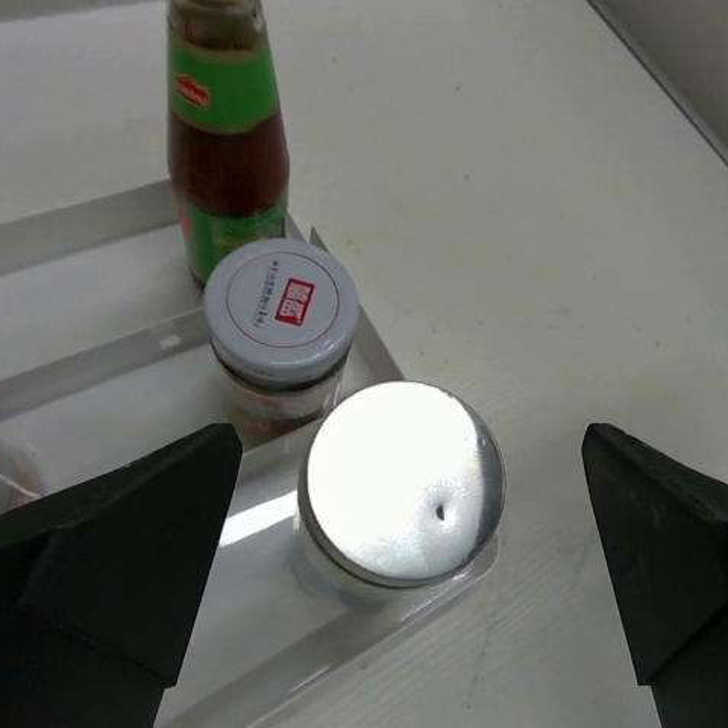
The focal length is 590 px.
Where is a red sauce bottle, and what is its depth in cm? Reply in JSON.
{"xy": [228, 137], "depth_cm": 22.6}
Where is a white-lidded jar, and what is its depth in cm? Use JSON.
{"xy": [278, 313], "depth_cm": 23.5}
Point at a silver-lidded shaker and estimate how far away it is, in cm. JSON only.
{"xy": [398, 484], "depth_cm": 16.3}
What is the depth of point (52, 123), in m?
0.36
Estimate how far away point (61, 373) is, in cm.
28.1
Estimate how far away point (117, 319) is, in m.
0.32
